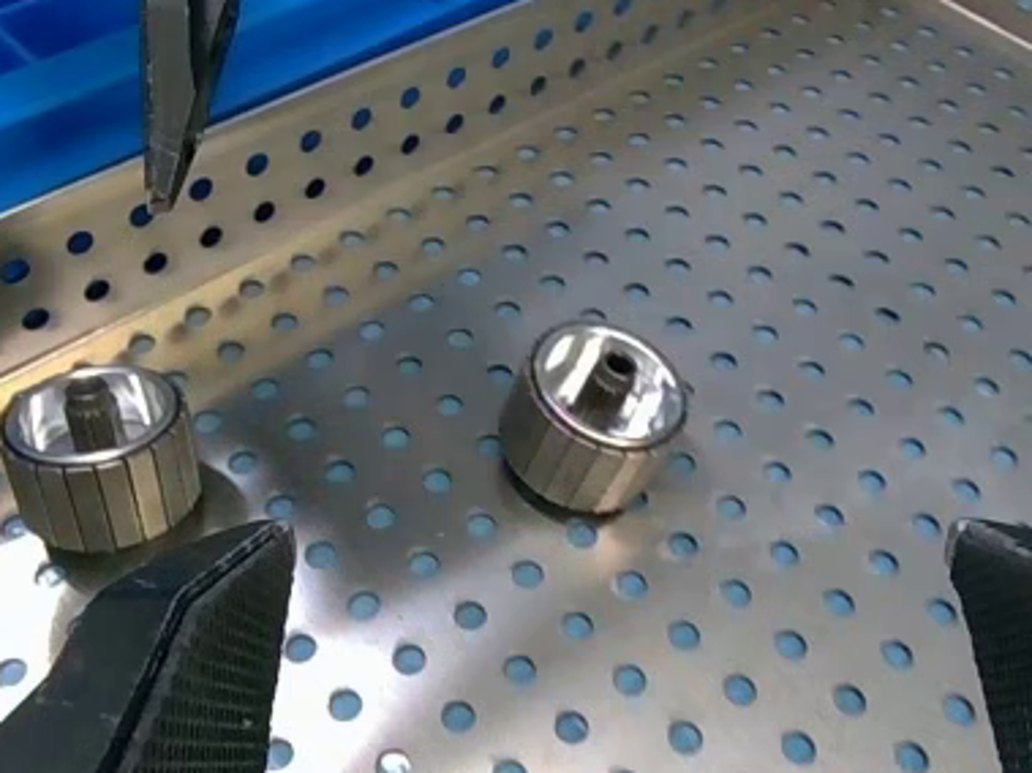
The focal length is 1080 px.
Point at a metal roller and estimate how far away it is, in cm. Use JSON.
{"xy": [93, 439], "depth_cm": 19.5}
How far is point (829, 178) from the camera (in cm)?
30.1
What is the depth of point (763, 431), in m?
0.242
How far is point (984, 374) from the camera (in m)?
0.258
